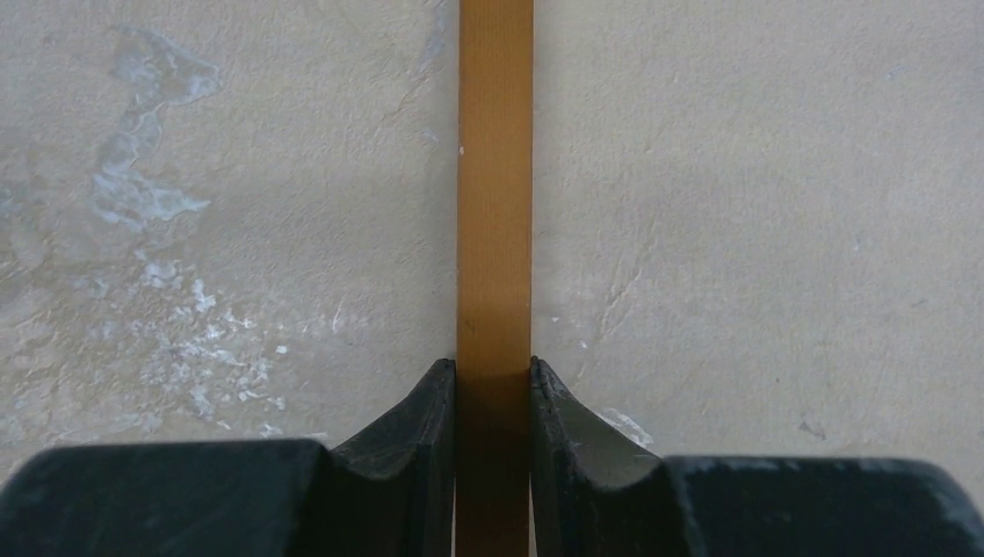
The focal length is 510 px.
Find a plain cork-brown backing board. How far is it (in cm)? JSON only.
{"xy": [493, 255], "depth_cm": 12.7}
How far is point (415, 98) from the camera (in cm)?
15.3
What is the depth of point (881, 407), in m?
0.166
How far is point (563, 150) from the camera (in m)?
0.157
